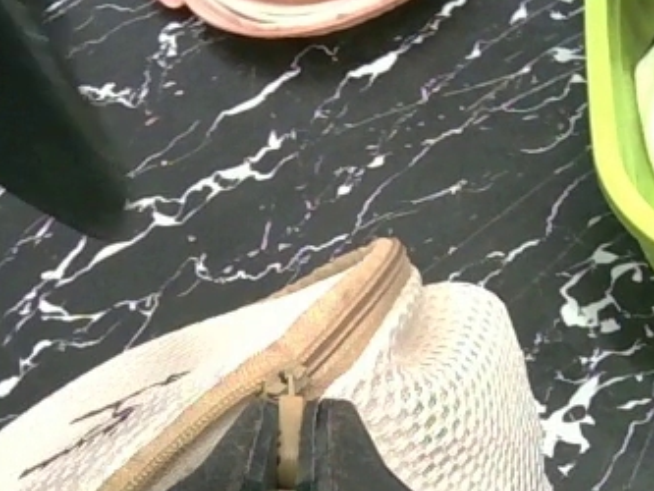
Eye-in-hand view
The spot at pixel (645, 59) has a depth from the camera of 37.0cm.
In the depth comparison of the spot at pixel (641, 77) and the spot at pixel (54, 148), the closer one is the spot at pixel (54, 148).
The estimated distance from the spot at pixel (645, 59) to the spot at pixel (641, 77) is 0.9cm.
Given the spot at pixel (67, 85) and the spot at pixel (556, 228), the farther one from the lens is the spot at pixel (556, 228).
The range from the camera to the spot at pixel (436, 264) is 38.6cm.
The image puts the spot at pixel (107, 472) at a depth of 15.1cm.
